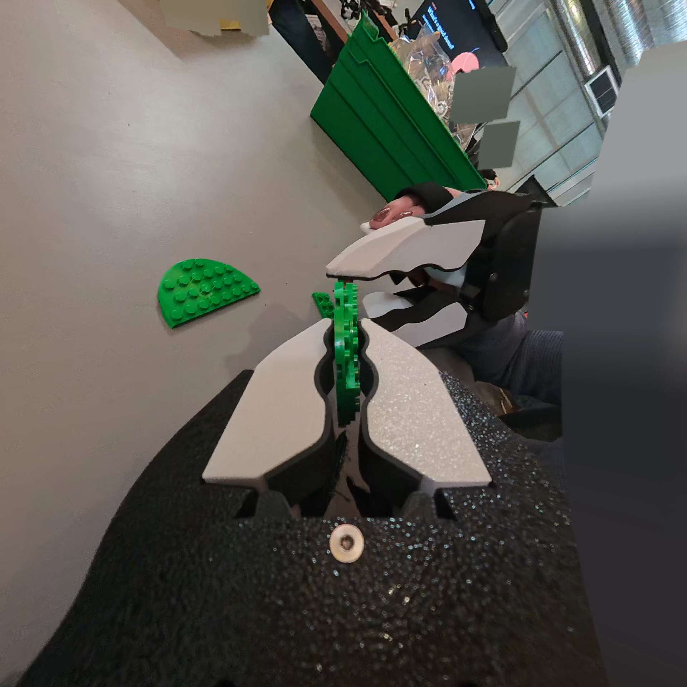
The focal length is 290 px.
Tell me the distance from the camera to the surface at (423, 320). Maybe 0.181 m.
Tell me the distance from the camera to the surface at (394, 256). Maybe 0.150 m.
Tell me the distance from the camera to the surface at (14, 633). Maybe 0.074 m.
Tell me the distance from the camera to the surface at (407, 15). Maybe 2.312 m.
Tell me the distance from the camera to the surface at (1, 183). Maybe 0.120 m.
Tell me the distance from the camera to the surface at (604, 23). Maybe 3.694 m.
